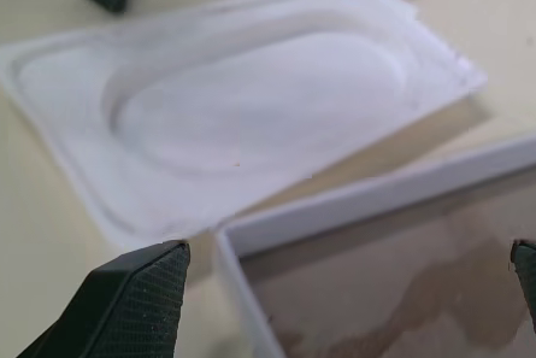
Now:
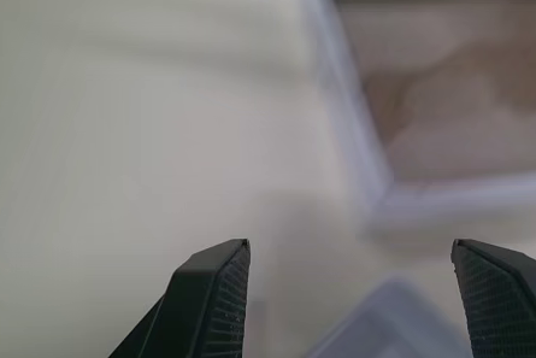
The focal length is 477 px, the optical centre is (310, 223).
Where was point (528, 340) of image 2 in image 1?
on the gripper
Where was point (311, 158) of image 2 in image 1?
hidden
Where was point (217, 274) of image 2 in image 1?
on the gripper
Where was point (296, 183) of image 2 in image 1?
hidden
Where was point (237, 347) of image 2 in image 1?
on the gripper
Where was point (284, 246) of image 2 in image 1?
out of view
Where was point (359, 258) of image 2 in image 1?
out of view
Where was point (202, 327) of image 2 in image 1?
on the gripper
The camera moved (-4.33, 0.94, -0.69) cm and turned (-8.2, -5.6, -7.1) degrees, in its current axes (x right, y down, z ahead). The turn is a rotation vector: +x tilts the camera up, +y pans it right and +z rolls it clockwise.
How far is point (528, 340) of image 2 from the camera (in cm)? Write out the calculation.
Same point in image 1: it moves with the camera, so can't triangulate
Estimated depth ≈ 6.9 cm
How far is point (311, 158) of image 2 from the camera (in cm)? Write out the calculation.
Same point in image 1: hidden, so can't triangulate
Estimated depth ≈ 13.9 cm
